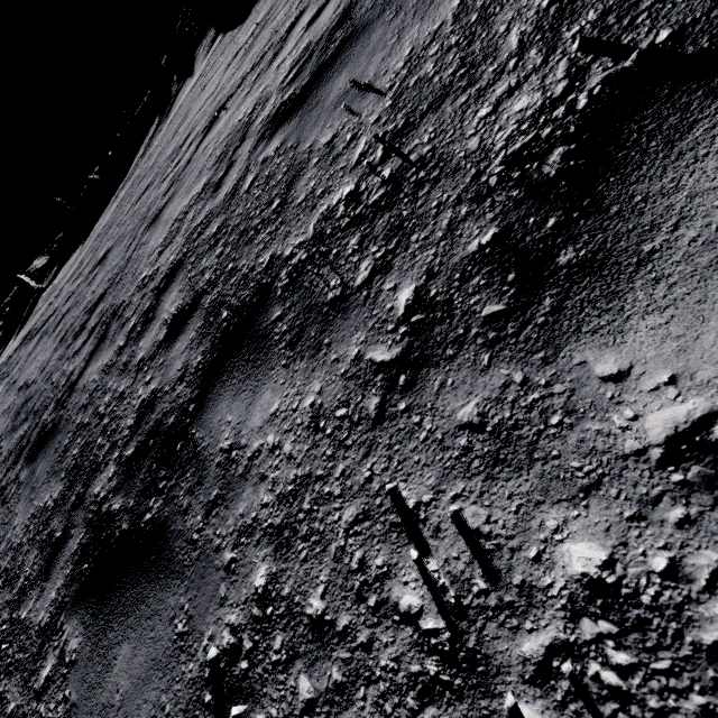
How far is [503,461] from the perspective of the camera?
1035 mm

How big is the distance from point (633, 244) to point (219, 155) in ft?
17.3

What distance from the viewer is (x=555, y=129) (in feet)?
4.37

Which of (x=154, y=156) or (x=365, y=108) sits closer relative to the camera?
(x=365, y=108)

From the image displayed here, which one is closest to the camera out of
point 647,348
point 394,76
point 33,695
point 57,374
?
point 647,348

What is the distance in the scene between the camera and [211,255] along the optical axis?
134 inches

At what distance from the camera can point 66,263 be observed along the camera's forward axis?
1486 inches

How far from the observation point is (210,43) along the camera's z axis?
20.8 metres

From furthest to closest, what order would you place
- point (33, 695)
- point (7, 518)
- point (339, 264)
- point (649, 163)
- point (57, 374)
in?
point (57, 374) → point (7, 518) → point (33, 695) → point (339, 264) → point (649, 163)

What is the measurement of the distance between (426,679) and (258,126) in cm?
483

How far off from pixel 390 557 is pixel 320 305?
4.12ft

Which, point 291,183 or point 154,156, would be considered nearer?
point 291,183

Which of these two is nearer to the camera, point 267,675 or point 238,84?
point 267,675

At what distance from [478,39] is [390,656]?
2704mm

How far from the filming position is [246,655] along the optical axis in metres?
1.41

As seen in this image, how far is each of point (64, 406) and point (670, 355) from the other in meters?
6.68

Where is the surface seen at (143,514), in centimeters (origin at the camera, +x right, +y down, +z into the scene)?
(-145, 104, 241)

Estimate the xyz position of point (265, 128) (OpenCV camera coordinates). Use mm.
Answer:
(-995, -2448, 3812)

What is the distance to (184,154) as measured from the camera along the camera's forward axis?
721cm

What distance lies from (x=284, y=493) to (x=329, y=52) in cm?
389

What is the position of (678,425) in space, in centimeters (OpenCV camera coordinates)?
(72, 15, 81)

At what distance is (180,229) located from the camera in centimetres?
468

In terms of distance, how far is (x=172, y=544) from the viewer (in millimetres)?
2047
